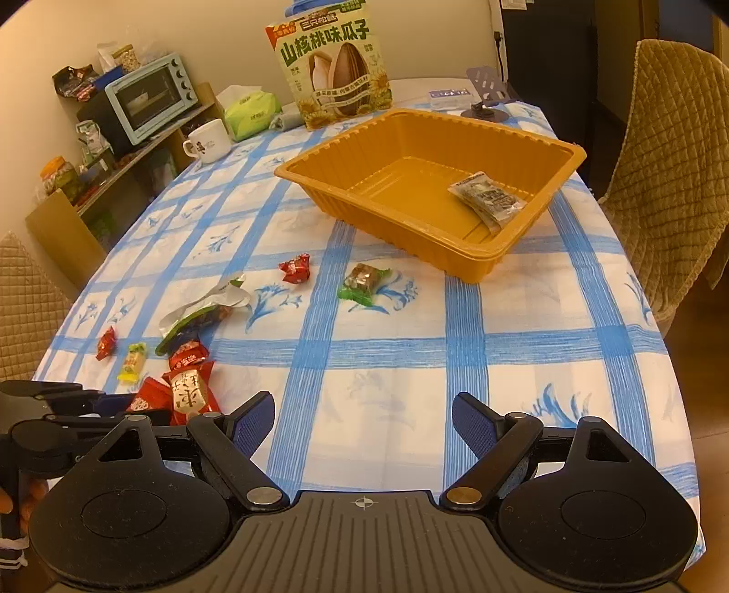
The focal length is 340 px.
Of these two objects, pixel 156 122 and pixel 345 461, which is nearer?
pixel 345 461

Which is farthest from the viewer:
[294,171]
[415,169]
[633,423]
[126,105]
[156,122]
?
[156,122]

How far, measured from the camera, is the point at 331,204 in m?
0.34

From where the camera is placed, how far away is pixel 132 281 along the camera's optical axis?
1.391 feet

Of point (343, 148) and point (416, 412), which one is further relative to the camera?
point (343, 148)

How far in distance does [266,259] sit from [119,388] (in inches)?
8.71

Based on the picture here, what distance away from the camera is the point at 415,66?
1034mm

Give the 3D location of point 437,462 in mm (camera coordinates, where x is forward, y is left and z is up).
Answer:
(193, -45, -90)

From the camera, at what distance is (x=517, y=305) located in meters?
0.25

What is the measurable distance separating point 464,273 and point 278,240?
21.9 cm

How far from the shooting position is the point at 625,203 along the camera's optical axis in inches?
26.91

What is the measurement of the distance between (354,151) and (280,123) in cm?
39.1

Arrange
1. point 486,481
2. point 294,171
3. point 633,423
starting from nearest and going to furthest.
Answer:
point 486,481 < point 633,423 < point 294,171

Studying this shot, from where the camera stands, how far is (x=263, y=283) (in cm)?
33.7

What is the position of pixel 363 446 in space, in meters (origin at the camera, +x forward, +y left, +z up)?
(0.210, 0.000, -0.085)

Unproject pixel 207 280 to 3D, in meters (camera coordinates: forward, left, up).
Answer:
(0.367, 0.181, 0.041)

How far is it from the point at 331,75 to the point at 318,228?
15.71 inches

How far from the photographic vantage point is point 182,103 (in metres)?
1.15

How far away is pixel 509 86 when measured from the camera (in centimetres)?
64.4

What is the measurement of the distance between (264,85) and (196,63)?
1.224 ft

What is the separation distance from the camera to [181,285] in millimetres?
376

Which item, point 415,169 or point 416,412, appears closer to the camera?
point 416,412

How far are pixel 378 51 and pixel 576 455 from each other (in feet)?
2.33
